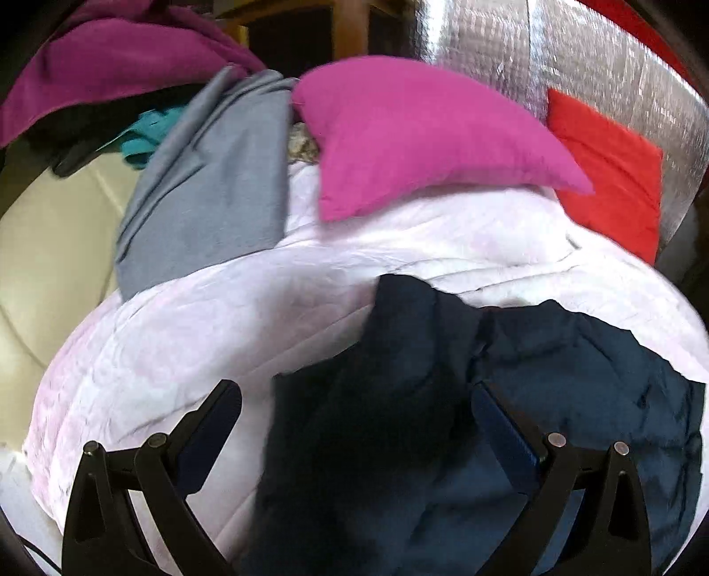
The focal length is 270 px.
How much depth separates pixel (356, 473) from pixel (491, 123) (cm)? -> 11.2 cm.
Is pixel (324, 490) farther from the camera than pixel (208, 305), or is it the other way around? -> Pixel (208, 305).
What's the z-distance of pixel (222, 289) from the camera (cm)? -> 27.5 cm.
